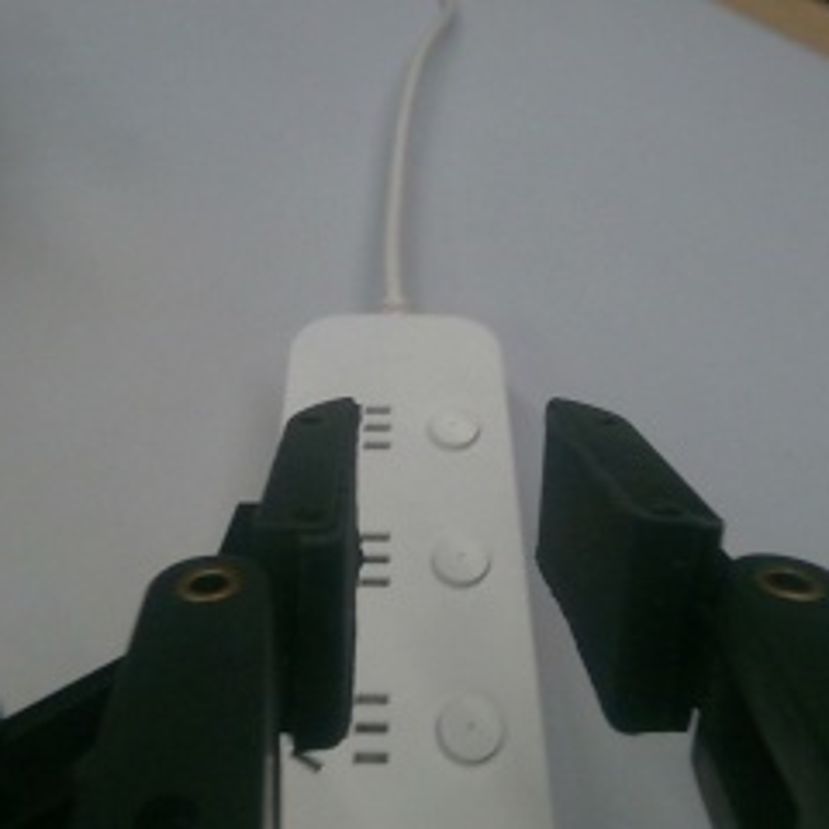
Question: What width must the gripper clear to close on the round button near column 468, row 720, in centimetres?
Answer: Roughly 1.5 centimetres.

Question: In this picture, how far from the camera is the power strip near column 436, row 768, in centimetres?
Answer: Roughly 16.3 centimetres.

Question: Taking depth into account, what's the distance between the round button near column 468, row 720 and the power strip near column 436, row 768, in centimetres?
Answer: Roughly 1.2 centimetres.

